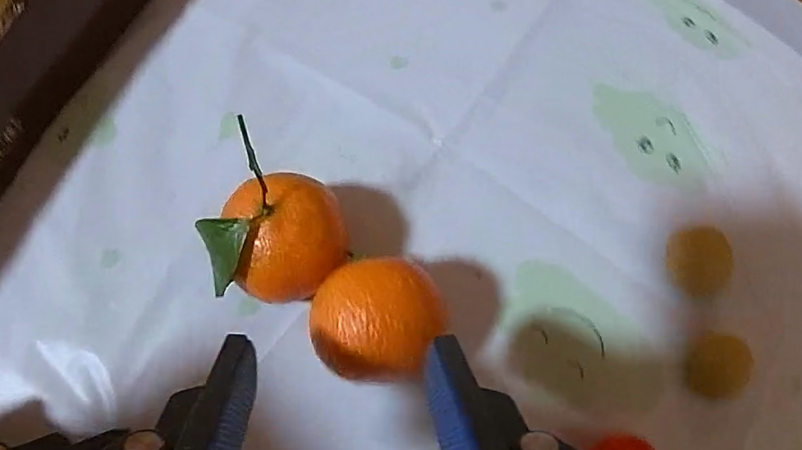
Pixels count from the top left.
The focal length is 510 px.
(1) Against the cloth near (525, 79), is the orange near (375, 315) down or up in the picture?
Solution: down
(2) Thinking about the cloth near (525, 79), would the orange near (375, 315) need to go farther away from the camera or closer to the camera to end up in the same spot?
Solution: farther
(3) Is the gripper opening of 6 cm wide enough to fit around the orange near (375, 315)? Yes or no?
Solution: yes
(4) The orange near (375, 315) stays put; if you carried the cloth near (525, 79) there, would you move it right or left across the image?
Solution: left
